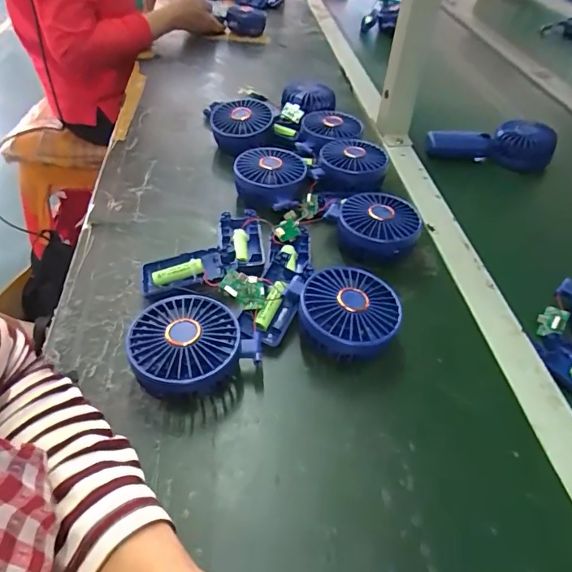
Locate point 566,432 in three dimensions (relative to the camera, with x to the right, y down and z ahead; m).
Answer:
(0.225, 0.117, 0.366)

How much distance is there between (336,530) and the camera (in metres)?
0.311

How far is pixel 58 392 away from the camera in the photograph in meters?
0.288

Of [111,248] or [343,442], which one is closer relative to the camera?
[343,442]

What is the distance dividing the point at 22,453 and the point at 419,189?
1.789 feet

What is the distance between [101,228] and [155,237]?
6.1 cm

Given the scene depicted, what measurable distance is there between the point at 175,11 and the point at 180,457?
0.859 m

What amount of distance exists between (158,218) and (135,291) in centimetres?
11.3

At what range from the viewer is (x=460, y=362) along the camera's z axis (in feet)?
1.345

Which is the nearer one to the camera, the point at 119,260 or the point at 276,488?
the point at 276,488

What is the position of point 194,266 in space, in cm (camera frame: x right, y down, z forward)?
(-8.9, -1.9, 44.7)

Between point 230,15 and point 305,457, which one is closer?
point 305,457

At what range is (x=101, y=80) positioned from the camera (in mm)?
849

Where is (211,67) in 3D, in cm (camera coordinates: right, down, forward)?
(-13.9, -40.9, 85.6)

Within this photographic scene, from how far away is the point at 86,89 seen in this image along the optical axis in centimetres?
86.6

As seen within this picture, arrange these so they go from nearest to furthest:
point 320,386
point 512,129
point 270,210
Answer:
point 320,386, point 270,210, point 512,129

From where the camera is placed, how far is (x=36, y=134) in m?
0.984

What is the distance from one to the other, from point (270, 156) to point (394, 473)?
15.26 inches

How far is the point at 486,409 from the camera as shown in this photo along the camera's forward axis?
378 mm

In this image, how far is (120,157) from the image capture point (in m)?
0.616

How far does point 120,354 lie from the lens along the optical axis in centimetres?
39.9

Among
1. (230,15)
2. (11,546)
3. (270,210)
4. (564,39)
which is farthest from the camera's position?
(564,39)

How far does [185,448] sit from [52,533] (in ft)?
0.458
